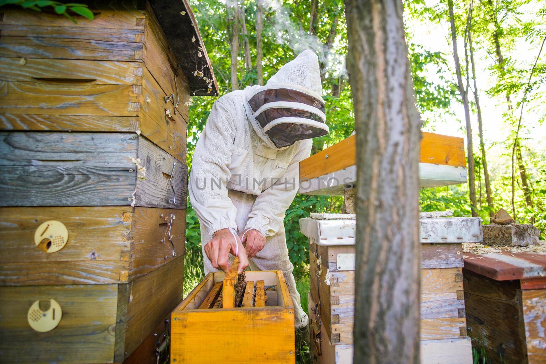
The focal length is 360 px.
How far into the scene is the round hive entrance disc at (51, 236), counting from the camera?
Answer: About 86.9 cm
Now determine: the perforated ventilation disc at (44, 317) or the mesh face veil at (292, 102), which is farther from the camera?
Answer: The mesh face veil
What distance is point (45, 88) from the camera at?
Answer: About 92.1 cm
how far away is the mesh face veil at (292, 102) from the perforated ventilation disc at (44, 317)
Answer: About 93.7 cm
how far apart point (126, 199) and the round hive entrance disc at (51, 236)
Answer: About 18.9 cm
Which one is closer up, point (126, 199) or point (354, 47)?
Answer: Point (354, 47)
